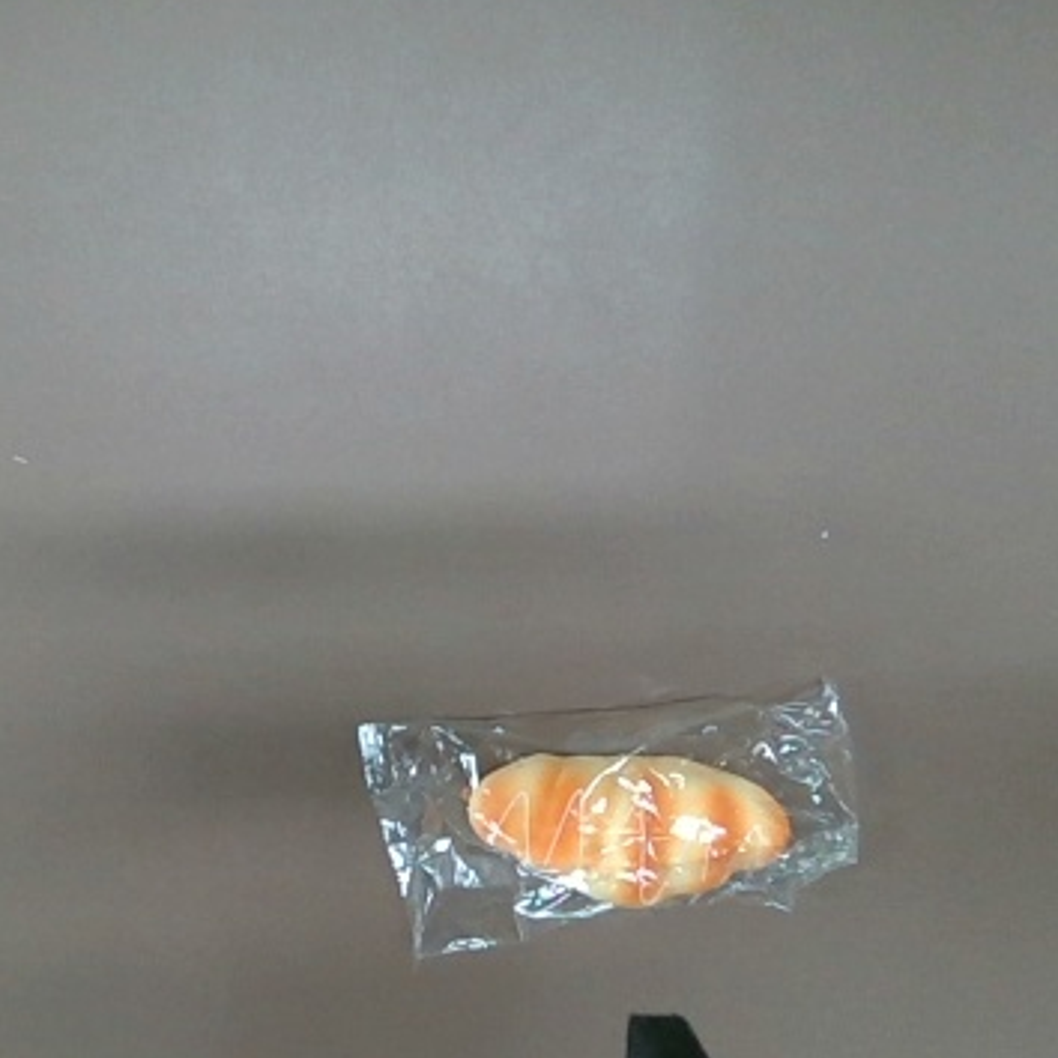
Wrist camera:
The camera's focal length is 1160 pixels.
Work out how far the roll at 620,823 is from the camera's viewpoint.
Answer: 18.5 inches.
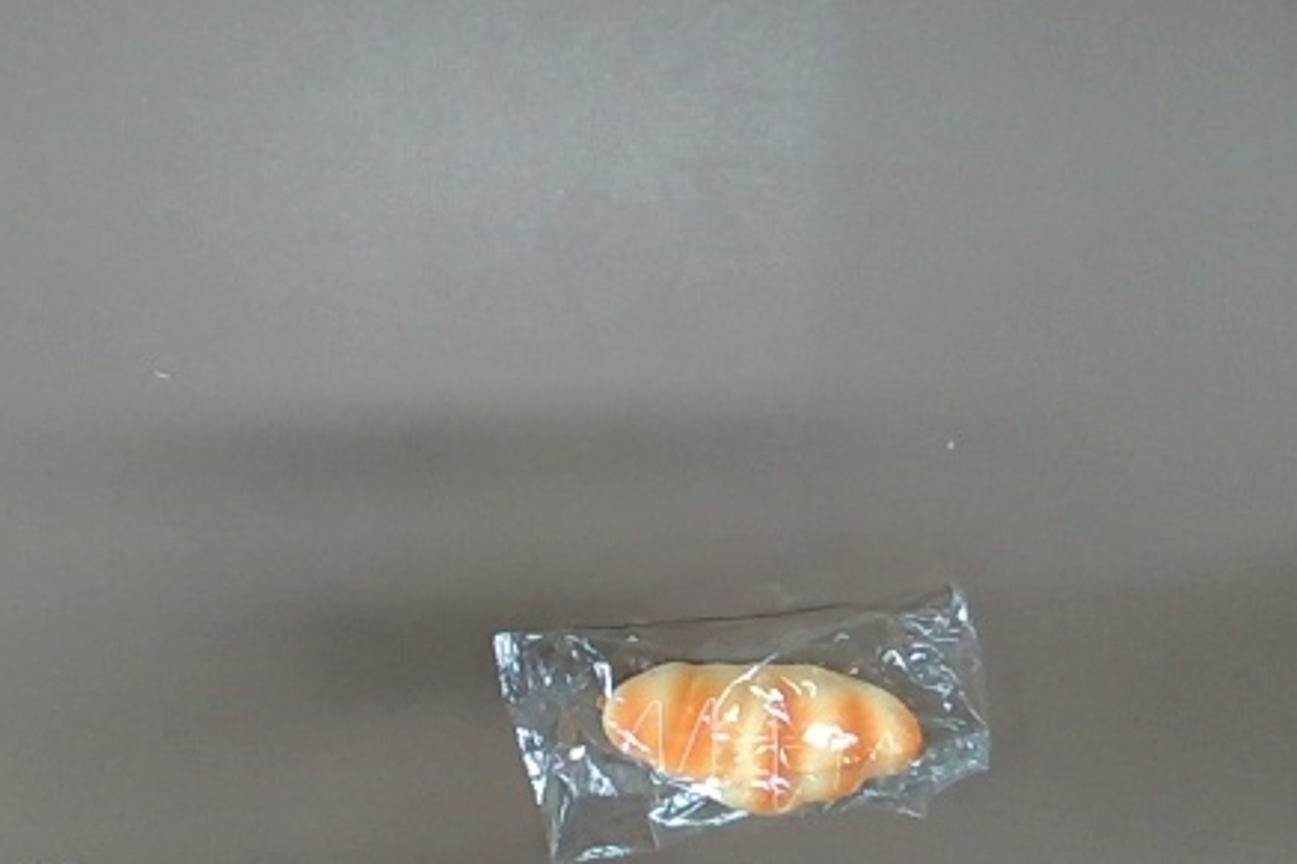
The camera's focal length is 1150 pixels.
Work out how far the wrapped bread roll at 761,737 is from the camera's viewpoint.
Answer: 18.6 inches.
